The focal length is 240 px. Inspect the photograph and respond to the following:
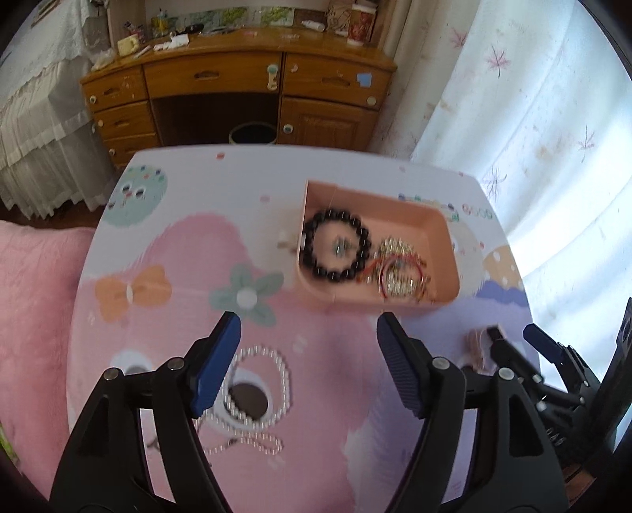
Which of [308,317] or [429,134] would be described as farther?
[429,134]

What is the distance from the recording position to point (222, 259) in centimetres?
25.5

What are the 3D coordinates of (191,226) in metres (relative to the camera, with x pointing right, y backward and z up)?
(-0.145, -0.270, 0.026)

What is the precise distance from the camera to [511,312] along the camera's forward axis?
26.8 cm

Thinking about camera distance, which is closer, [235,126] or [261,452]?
[261,452]

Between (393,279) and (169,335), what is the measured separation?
248 mm

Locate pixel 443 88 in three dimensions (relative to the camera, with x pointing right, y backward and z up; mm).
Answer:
(280, -373, 337)

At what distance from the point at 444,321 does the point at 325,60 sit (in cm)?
73.3

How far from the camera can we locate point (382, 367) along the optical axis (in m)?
0.218

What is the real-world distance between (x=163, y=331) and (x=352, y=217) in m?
0.250

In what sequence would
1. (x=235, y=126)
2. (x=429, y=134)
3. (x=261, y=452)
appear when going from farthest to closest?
(x=235, y=126) → (x=429, y=134) → (x=261, y=452)

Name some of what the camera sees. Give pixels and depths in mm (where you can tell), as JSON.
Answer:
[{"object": "light curtain", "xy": [545, 118]}, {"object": "cord", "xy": [476, 344]}, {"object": "pearl necklace", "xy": [259, 395]}, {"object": "dark bin", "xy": [253, 134], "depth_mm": 1056}, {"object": "black bead bracelet", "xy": [336, 246]}, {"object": "pink tray", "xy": [375, 303], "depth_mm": 208}]

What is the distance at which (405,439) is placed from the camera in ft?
0.583

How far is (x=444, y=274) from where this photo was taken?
25.4cm

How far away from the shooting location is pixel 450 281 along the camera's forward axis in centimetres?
24.0

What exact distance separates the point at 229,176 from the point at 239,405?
285mm

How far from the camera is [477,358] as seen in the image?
0.217 m

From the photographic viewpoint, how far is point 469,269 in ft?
0.971
